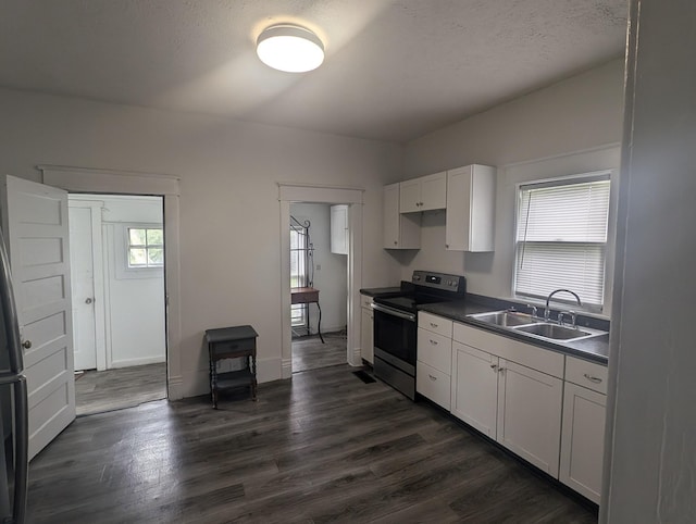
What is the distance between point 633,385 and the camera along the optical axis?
14.0 inches

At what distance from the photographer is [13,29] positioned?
204cm

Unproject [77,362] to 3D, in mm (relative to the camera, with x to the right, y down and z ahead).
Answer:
(-3319, 1236, 4352)

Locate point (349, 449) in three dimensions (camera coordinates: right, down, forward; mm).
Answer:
(12, 1417, 2676)

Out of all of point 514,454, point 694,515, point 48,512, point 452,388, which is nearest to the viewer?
point 694,515

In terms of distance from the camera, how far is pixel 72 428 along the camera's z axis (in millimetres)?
2965

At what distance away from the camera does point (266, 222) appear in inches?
150

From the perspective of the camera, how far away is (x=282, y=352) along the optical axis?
13.1ft

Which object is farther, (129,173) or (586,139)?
(129,173)

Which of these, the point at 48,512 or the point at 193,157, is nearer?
the point at 48,512

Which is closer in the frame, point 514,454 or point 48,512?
point 48,512

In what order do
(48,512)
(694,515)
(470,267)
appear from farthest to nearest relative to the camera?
(470,267), (48,512), (694,515)

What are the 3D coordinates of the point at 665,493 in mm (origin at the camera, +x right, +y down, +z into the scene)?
(291, 212, 325)

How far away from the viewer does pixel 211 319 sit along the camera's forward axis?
11.9ft

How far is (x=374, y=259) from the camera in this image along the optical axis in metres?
4.46

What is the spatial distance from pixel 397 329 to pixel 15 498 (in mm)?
2959

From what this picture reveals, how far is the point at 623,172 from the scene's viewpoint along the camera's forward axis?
0.36 m

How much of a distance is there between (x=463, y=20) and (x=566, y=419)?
2.40m

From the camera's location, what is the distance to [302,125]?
378 centimetres

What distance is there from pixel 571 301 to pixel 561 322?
178mm

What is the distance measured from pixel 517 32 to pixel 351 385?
335cm

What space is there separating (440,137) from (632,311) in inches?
155

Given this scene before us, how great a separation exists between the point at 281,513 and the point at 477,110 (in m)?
3.57
